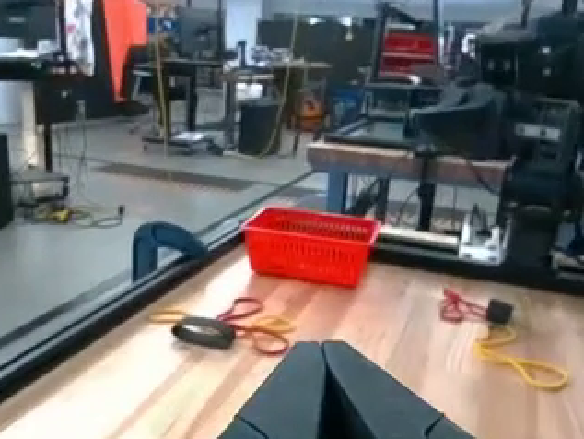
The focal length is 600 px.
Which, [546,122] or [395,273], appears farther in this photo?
[395,273]

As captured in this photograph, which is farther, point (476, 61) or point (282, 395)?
point (476, 61)

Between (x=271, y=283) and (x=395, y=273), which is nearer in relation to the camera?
(x=271, y=283)

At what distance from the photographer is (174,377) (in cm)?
45.8

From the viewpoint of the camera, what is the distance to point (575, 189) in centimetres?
68.6

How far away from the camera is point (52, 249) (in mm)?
3320

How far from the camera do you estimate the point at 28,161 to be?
4.645 meters

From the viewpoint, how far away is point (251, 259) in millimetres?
693

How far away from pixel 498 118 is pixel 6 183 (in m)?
3.593

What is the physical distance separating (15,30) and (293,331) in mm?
3977

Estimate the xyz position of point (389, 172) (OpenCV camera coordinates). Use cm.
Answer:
(28.6, -13.6, 179.8)

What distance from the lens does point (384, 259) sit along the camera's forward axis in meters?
0.776

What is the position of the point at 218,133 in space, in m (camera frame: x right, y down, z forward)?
(-0.739, -0.839, 5.980)

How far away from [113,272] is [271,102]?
2.925 metres

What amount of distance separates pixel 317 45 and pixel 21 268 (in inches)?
127.05

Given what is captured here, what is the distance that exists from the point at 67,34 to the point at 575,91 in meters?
4.105

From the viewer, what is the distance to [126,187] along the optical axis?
15.931ft

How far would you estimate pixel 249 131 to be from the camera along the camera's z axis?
5715mm

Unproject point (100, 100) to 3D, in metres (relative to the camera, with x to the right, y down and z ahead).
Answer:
(-1.746, -1.072, 5.449)

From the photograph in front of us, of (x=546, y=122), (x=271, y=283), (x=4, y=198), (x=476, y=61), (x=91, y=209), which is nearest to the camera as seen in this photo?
(x=546, y=122)

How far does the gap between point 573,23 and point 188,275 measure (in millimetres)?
461

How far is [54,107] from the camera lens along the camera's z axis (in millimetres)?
4661

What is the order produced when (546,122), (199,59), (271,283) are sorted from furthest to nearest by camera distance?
(199,59) > (271,283) > (546,122)
